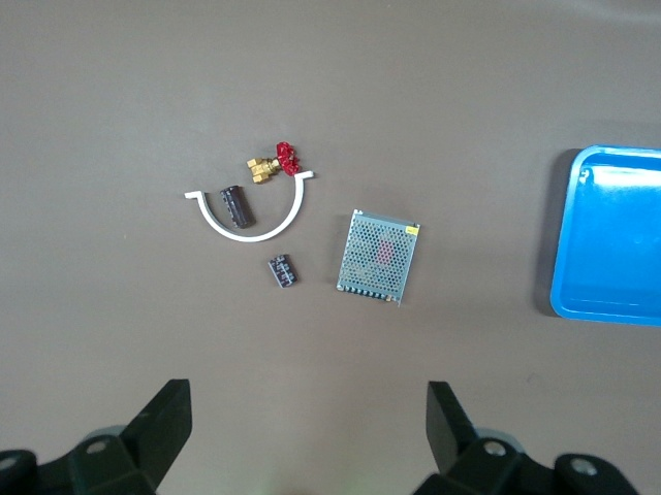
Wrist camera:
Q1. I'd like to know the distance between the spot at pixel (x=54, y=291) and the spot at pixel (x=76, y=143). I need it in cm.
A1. 24.7 cm

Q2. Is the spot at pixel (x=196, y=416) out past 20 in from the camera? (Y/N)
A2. Y

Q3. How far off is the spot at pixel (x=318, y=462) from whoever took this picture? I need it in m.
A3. 0.693 m

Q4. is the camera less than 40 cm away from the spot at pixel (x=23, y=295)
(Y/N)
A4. N

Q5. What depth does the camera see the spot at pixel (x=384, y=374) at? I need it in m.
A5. 0.667 m

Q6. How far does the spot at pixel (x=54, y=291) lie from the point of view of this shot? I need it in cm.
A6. 66.1 cm

